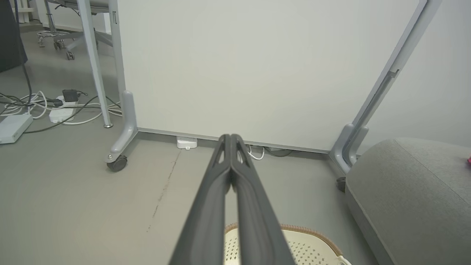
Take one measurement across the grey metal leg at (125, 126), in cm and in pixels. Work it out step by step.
Actual span ≈ 23.7 cm
Edges: (117, 158), (133, 99)
Span in the image = √((133 − 117)² + (158 − 99)²) = 61 px
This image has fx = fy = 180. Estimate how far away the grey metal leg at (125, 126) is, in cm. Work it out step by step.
Distance from the camera = focal length × actual span / span in the image = 180 × 23.7 / 61 = 69.9 cm
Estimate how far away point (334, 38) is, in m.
0.609
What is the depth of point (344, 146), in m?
0.864
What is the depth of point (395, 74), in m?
0.680
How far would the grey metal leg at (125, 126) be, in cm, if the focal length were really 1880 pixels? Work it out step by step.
Distance from the camera = focal length × actual span / span in the image = 1880 × 23.7 / 61 = 730.4 cm
